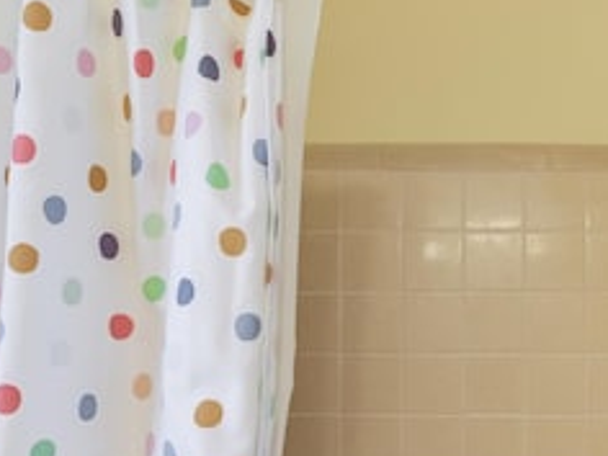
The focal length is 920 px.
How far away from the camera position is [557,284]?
1725 mm

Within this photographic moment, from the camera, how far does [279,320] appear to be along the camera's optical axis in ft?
3.79

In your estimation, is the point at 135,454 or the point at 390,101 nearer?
the point at 135,454

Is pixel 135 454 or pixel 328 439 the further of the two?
pixel 328 439

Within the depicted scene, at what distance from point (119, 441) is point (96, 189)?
295 millimetres

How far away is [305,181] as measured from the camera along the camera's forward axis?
1.83 meters

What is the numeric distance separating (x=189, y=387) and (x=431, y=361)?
80 centimetres

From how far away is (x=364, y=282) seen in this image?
5.90 feet

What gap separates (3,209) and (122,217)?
138 millimetres

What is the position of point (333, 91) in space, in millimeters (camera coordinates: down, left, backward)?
(-267, -65, -1865)

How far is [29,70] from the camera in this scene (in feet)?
3.71

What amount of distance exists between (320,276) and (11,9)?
2.61ft

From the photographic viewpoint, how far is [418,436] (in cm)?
175

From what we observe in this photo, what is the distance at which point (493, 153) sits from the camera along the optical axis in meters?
1.78

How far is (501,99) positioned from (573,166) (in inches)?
7.6

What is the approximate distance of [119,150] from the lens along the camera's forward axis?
1.17 meters

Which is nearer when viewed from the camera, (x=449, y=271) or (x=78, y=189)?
(x=78, y=189)

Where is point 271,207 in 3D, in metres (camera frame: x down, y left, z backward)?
(-0.02, 0.03, -1.09)

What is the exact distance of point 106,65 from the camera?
1172 millimetres

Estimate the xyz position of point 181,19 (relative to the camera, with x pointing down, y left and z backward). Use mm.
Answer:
(-245, 136, -1169)

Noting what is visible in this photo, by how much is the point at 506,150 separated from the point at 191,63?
826mm
